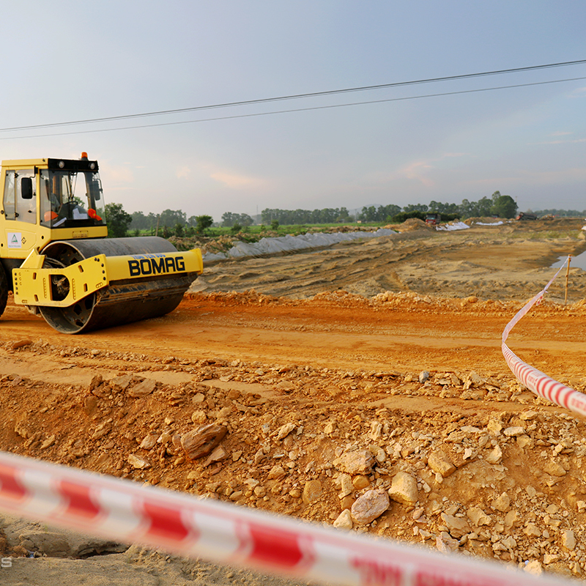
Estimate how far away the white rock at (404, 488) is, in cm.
381.1
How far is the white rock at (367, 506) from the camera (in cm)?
376.0
